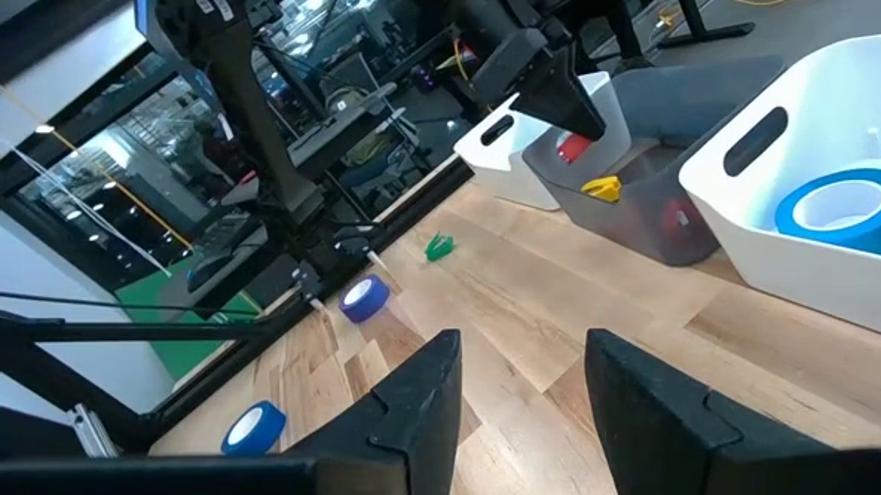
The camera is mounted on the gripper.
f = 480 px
How far ahead along the tool axis is the white bin seen at <863, 94> from the TCP? about 20.2 centimetres
How far ahead along the tool axis is the blue tape roll seen at <843, 211> from the TCP? about 16.1 centimetres
how far up or down should you move the gripper, in its own frame, to line up on the white bin seen at <863, 94>? 5.2 centimetres up
Which direction and how far sideways to align the fingertips with the white bin seen at <863, 94>? 21.4 centimetres to the right
Side of the blue tape roll seen at <843, 211> with respect to the end effector: left or right? right
